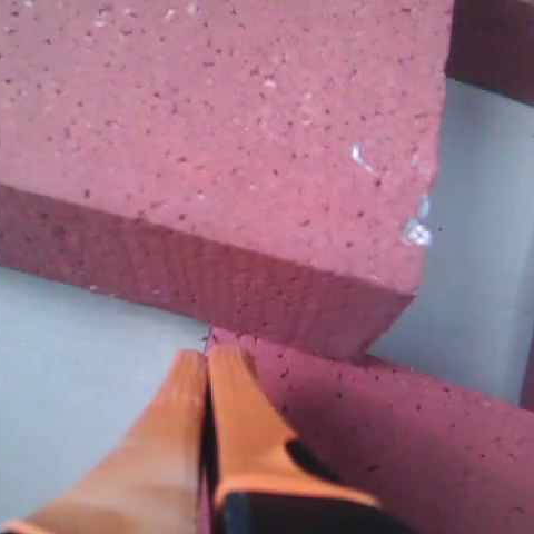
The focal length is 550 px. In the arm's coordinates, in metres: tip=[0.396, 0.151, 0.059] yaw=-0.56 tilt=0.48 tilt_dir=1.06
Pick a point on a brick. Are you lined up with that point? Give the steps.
Brick: pixel (457, 461)
Going straight down, the gripper lands at: (211, 358)
Gap right in the picture ≈ 0.065 m
Gap up in the picture ≈ -0.022 m
Picture right, in the arm's axes = (cos(yaw), sin(yaw)) = (cos(-0.56), sin(-0.56)) = (0.847, -0.531)
Picture up, in the arm's axes = (-sin(yaw), cos(yaw)) = (0.531, 0.847)
Move = gap right * picture right + gap up * picture up = 0.065 * (0.847, -0.531) + (-0.022) * (0.531, 0.847) = (0.043, -0.053) m
Goal = tip + move = (0.396, 0.151) + (0.043, -0.053) = (0.439, 0.098) m
Distance to move = sqrt(0.043^2 + (-0.053)^2) = 0.068 m
Lined up (within 0.02 m)? 0.068 >= 0.02, so no
